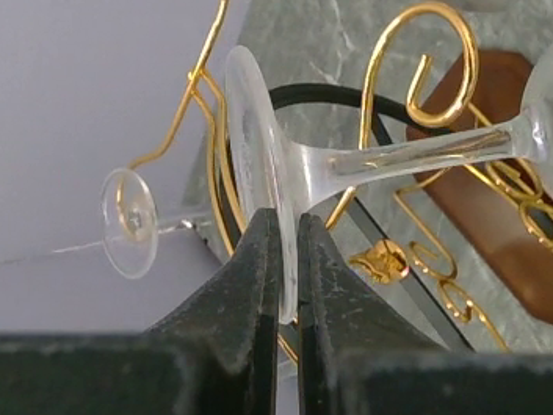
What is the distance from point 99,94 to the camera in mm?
638

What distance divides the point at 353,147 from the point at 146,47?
24.2cm

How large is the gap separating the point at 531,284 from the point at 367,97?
283mm

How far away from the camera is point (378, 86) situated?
555 millimetres

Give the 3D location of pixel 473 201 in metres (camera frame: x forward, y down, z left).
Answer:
(0.484, -0.005, -0.157)

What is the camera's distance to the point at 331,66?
59.4 centimetres

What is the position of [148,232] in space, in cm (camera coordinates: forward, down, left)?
(38.6, 1.5, 7.9)

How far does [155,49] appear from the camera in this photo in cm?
64.3

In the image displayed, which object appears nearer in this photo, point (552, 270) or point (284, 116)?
point (552, 270)

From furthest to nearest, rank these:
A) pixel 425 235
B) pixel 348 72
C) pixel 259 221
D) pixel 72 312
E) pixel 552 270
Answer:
pixel 72 312 → pixel 348 72 → pixel 425 235 → pixel 552 270 → pixel 259 221

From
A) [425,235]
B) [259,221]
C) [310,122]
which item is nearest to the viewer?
[259,221]

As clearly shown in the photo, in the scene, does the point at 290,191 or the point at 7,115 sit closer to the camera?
the point at 290,191

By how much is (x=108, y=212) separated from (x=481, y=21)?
0.32 metres

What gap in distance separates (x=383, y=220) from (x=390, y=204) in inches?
0.75

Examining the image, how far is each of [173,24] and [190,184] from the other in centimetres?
23.0

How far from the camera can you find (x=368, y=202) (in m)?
0.58

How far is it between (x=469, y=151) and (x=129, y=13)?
0.51 metres

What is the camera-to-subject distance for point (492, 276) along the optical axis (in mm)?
496

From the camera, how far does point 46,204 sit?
2.259 feet

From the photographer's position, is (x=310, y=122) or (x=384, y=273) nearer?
(x=384, y=273)

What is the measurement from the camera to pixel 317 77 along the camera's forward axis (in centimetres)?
61.1

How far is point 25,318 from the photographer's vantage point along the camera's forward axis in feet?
2.14

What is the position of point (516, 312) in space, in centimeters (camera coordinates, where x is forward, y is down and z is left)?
(48.6, 8.2, -18.9)
